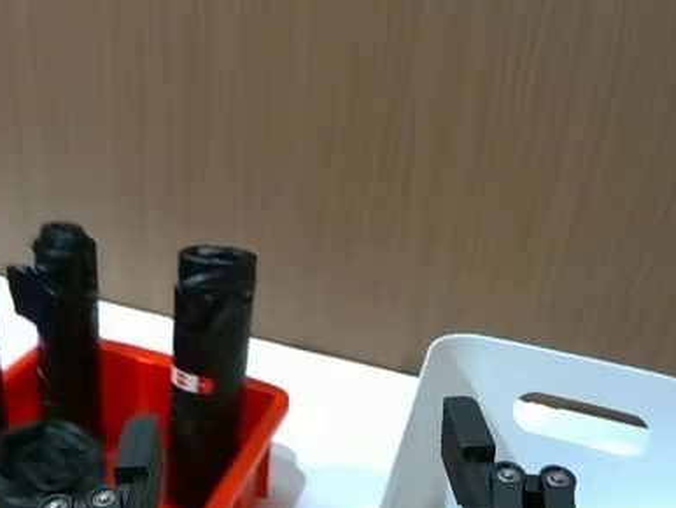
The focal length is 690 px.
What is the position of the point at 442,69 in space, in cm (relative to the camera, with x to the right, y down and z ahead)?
(7.6, -13.6, 50.7)

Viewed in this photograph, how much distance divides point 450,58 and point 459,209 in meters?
0.116

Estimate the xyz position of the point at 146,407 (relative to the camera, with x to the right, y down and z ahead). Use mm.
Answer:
(-132, 105, 470)

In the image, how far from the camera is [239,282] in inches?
15.40

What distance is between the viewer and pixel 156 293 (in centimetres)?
64.7

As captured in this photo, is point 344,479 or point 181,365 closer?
point 181,365

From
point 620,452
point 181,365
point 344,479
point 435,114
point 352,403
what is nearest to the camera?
point 181,365

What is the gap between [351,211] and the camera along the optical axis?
1.862 ft

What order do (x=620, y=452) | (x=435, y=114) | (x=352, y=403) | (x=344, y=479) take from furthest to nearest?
(x=352, y=403) → (x=435, y=114) → (x=344, y=479) → (x=620, y=452)

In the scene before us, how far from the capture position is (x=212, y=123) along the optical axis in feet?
1.860

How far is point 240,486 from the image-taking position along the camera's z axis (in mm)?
366

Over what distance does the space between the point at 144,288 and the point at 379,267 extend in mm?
229

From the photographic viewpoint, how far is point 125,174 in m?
0.605

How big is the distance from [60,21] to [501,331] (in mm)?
454

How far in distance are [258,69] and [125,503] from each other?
449 millimetres

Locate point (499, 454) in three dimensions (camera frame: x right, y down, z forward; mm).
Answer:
(104, 129, 464)

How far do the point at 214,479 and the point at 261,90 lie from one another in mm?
296

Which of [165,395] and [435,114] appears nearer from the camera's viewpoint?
[165,395]

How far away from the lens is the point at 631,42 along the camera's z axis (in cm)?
47.1

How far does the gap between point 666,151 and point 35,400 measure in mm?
462

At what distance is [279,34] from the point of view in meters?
0.525

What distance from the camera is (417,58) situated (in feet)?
1.666
